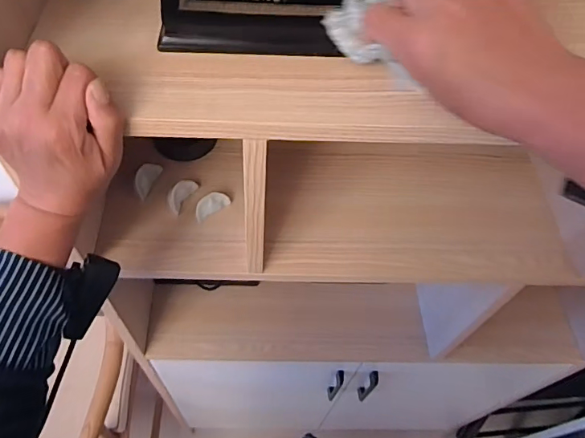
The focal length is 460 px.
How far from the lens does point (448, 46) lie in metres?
0.280

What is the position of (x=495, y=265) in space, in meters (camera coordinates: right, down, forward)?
(0.241, 0.055, 0.563)

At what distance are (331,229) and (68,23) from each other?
35.6cm

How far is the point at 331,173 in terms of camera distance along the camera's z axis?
2.014 ft

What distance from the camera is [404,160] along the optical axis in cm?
60.5

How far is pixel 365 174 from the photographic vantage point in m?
0.607

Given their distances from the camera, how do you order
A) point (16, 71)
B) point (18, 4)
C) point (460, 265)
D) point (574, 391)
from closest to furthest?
point (16, 71) < point (18, 4) < point (460, 265) < point (574, 391)

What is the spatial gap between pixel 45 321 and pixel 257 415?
3.909 ft

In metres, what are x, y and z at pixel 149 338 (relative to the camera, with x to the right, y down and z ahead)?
(-0.248, 0.207, 0.785)

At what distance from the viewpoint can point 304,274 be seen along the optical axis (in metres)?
0.541

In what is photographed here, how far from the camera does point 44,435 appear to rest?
0.923 metres

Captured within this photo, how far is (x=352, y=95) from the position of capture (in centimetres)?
35.3

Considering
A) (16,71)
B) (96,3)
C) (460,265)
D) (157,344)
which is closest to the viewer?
(16,71)

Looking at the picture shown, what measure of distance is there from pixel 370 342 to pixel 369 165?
34.5 cm

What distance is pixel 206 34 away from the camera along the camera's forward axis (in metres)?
0.363

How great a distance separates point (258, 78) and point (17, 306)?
250 millimetres

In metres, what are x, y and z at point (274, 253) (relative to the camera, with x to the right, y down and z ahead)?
(-0.022, 0.041, 0.546)

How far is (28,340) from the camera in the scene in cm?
32.6

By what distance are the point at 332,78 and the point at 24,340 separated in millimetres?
306

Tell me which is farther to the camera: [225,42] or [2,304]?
[225,42]

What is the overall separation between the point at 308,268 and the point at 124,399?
69.8 centimetres

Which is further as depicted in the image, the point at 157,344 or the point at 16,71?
the point at 157,344

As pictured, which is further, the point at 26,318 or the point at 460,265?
the point at 460,265
